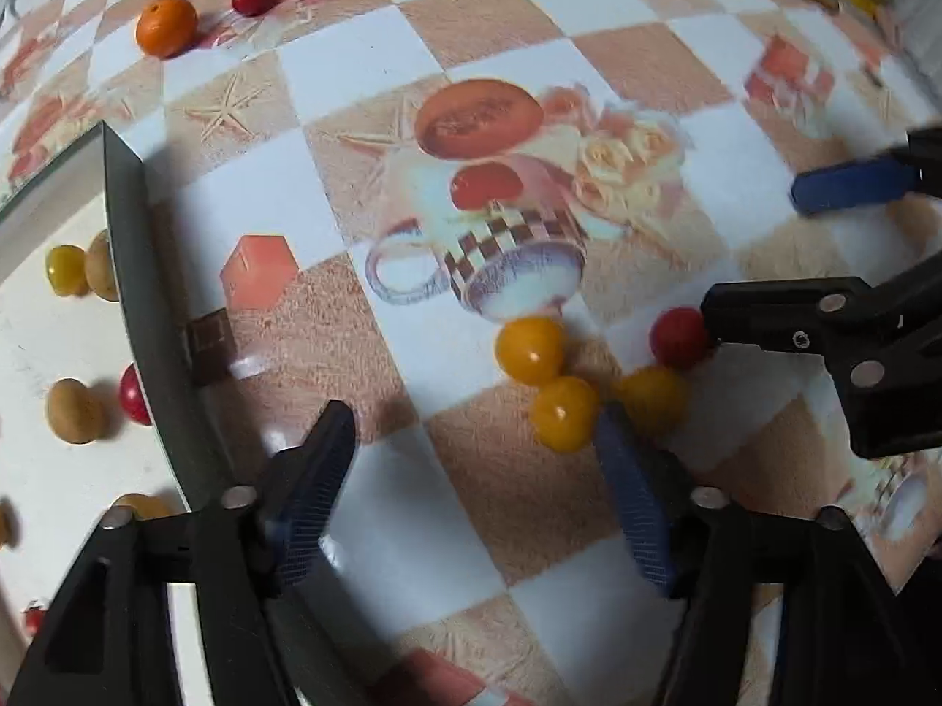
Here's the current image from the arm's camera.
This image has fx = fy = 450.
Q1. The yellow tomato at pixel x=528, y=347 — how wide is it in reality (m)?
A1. 0.020 m

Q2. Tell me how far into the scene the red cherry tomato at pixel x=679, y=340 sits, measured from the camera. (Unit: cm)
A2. 13.4 cm

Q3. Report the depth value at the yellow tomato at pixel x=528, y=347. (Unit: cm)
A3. 12.8 cm

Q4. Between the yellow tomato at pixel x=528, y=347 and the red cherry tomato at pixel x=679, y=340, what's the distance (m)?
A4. 0.051 m

